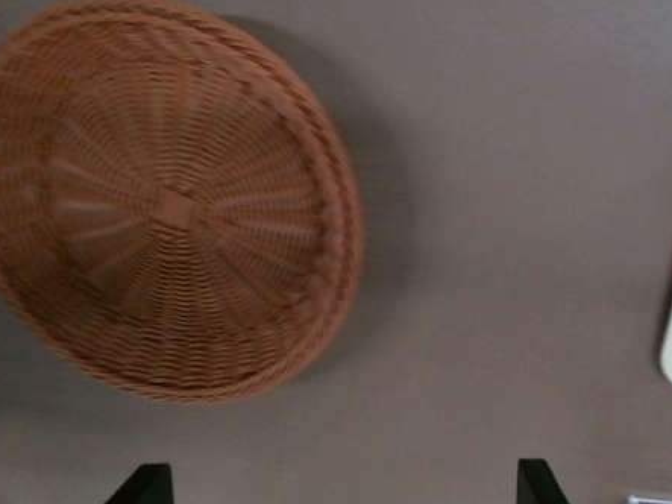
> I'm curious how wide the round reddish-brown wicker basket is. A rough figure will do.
0.29 metres
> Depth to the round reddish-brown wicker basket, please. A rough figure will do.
0.44 metres
